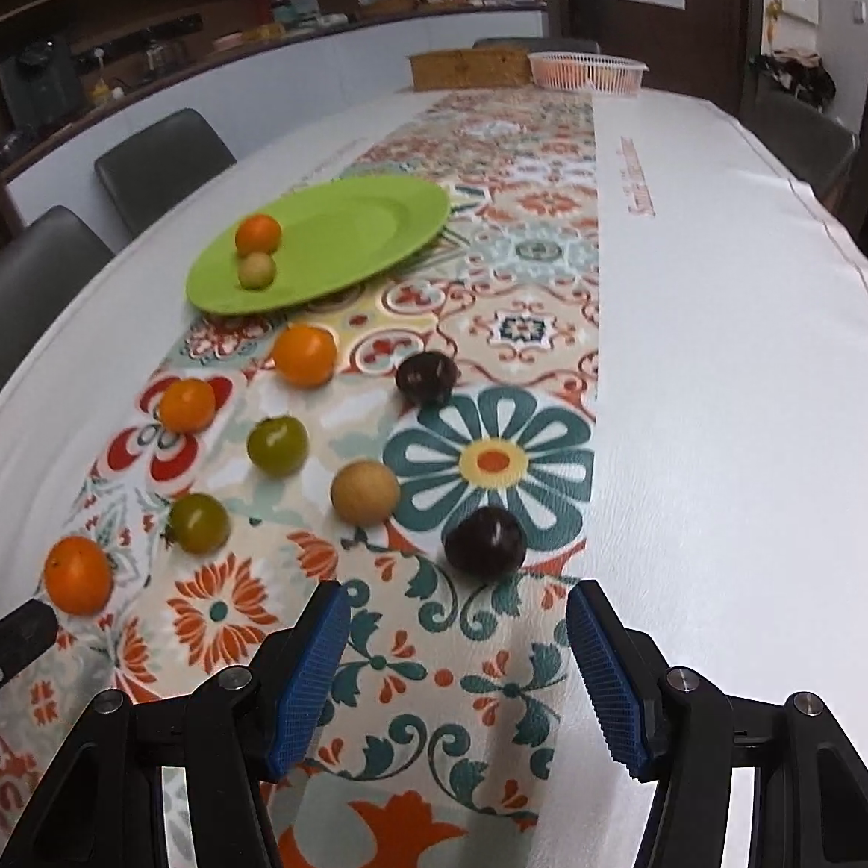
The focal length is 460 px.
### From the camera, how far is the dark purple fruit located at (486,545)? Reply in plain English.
Roughly 6.1 in.

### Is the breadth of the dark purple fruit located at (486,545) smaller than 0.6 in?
No.

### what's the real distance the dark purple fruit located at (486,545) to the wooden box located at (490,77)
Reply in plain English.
They're about 40.7 in apart.

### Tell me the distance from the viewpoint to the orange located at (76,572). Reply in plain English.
About 6.1 in.

